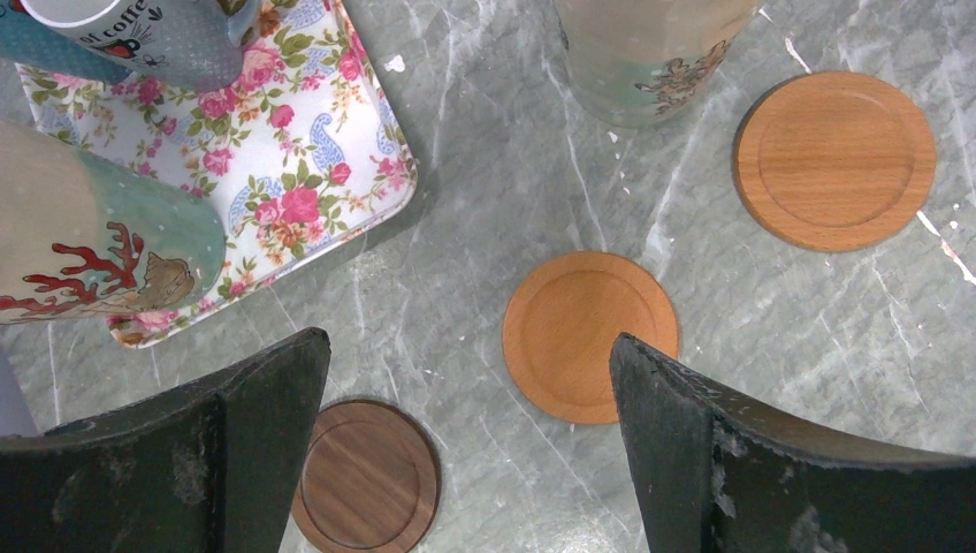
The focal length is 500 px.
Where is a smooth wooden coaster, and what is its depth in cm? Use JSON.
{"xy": [835, 149], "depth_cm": 24.5}
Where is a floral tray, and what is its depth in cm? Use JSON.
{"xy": [282, 146], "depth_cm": 30.1}
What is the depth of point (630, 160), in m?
0.27
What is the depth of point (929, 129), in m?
0.24
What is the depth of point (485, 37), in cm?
28.8
